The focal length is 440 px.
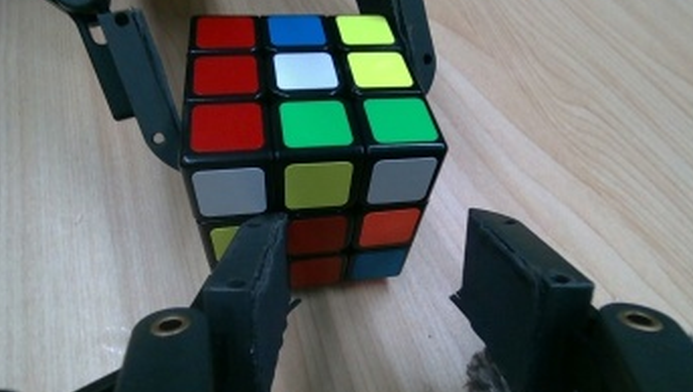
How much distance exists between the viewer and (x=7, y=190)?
0.470 ft

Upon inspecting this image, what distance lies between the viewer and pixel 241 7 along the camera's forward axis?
0.695 feet

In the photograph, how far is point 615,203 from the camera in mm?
173

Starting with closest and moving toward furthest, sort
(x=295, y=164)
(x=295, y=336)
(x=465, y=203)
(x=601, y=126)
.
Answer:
1. (x=295, y=164)
2. (x=295, y=336)
3. (x=465, y=203)
4. (x=601, y=126)

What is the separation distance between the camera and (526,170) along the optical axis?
0.18 meters

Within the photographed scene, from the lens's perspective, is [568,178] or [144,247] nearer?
[144,247]

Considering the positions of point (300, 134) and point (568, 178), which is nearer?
point (300, 134)

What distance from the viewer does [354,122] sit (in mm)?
88

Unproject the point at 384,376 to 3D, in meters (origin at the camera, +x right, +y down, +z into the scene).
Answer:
(0.011, 0.053, 0.126)

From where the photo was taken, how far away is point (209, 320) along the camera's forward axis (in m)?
0.06

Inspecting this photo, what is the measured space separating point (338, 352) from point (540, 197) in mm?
99

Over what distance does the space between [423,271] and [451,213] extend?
2.7 centimetres

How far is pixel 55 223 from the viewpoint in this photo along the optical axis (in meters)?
0.14

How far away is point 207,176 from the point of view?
81 mm

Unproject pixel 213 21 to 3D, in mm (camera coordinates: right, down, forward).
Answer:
(-31, -40, 102)

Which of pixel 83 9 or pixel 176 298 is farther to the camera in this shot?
pixel 176 298

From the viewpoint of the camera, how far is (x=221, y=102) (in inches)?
3.43

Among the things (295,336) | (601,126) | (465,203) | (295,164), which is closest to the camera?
(295,164)

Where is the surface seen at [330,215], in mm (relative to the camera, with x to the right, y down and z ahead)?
(-4, 4, 95)

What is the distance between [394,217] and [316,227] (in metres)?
0.02

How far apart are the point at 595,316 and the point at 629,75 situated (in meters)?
0.20

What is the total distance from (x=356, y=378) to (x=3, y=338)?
0.10 metres

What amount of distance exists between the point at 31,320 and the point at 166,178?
59 mm
